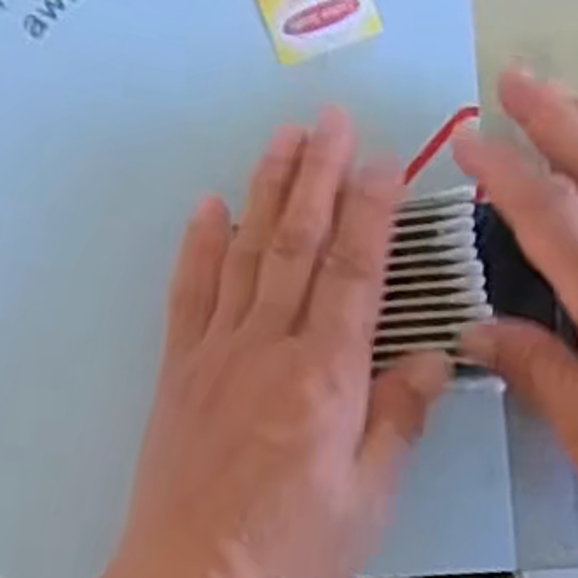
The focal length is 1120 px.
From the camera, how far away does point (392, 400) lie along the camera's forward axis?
1.145 ft

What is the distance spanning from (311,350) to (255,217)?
5.3cm

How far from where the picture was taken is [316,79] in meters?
0.409

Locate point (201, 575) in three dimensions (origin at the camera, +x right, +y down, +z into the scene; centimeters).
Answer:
(-2.4, 7.9, 31.4)

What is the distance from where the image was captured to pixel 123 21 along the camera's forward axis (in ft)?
1.375

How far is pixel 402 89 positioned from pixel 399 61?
11mm

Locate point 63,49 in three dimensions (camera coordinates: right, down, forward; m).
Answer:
(-0.084, -0.090, 0.420)

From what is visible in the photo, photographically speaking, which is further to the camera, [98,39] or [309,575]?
[98,39]

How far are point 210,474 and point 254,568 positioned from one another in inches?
1.19

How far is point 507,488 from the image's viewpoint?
378 mm

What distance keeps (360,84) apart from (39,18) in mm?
124

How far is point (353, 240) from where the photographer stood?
0.349 m

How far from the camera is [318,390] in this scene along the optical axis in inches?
12.91

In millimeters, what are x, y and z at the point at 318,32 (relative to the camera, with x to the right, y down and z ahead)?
(11, -95, 409)

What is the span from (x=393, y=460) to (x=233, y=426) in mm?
49

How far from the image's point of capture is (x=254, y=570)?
12.47 inches

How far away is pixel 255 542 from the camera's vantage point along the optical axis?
31.7 centimetres

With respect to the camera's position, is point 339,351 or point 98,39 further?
point 98,39

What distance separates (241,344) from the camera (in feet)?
1.130

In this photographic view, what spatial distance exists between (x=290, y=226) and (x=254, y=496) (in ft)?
0.287
